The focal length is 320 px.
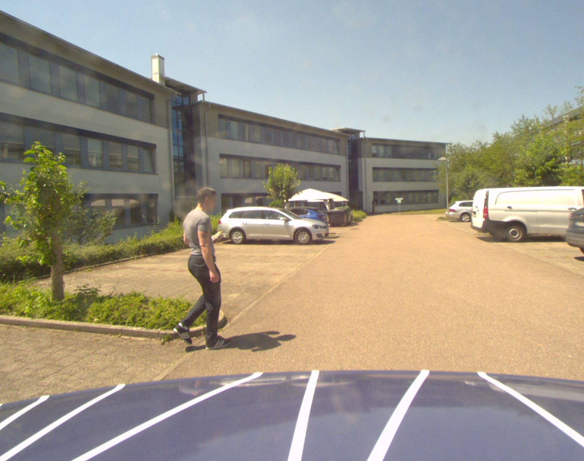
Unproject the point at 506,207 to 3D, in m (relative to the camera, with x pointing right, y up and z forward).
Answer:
(7.26, 0.77, 10.33)

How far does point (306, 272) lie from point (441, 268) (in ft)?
10.8

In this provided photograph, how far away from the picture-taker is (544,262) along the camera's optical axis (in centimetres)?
775

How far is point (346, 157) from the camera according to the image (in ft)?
128

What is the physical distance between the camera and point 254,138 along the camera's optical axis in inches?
1140

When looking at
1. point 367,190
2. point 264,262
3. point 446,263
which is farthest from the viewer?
point 367,190

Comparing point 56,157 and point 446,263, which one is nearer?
point 446,263

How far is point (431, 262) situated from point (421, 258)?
28.0 inches

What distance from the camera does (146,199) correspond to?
68.5 ft

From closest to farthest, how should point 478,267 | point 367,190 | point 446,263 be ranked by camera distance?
1. point 478,267
2. point 446,263
3. point 367,190

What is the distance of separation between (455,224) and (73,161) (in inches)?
872

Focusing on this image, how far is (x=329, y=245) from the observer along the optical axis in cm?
1290

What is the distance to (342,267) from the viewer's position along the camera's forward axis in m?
8.38

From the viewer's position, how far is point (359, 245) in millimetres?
12352

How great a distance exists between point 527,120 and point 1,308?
35759mm

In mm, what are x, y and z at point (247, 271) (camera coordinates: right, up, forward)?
(-1096, -1017, 8419)

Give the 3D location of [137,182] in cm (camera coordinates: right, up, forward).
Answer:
(-914, 290, 2000)

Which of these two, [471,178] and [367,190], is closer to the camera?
[471,178]

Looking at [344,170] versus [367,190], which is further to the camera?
[367,190]

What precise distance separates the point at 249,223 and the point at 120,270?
4920mm

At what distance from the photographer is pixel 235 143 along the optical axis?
89.4ft

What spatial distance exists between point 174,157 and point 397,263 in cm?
1881

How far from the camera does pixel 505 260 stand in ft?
26.9
